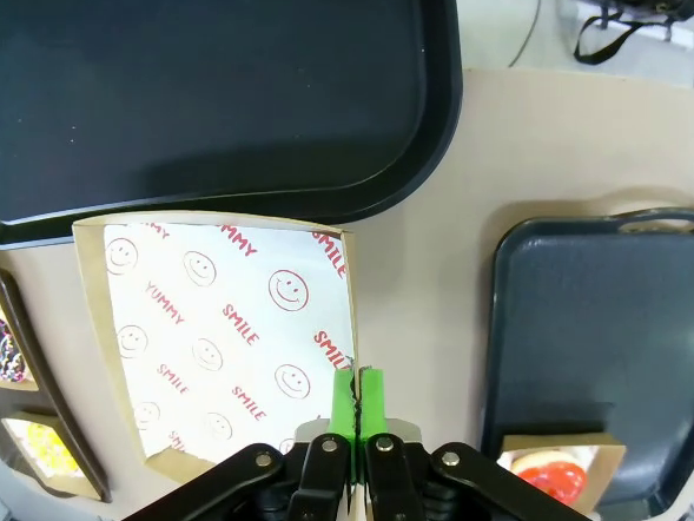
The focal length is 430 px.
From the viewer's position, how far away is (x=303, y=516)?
74 mm

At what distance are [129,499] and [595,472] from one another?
2.038 ft

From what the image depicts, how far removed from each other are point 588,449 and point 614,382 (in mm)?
68

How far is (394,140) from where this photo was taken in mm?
284

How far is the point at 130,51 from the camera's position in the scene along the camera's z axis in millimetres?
278

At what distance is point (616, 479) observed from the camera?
379 mm

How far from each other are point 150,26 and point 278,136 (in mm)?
139

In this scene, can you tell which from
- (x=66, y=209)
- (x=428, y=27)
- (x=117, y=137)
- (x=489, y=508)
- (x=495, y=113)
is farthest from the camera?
(x=66, y=209)

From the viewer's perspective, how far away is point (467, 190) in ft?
0.968

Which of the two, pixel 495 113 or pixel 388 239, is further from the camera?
pixel 388 239

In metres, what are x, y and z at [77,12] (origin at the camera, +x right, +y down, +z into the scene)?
(-0.227, -0.213, 0.266)

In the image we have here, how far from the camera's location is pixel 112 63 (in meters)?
0.282

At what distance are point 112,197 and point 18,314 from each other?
20.9 cm

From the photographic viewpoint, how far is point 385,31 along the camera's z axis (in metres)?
0.256

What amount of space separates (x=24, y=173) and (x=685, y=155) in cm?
59.0

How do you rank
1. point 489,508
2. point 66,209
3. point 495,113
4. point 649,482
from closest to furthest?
1. point 489,508
2. point 495,113
3. point 66,209
4. point 649,482

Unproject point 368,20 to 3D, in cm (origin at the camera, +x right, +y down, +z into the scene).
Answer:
(1.4, -16.0, 25.4)

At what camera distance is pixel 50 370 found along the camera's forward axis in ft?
1.385

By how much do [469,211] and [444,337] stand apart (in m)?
0.107

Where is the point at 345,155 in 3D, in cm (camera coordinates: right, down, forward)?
(-0.1, -7.4, 29.2)

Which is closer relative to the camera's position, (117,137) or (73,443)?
(117,137)

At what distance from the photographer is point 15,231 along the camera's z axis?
338mm
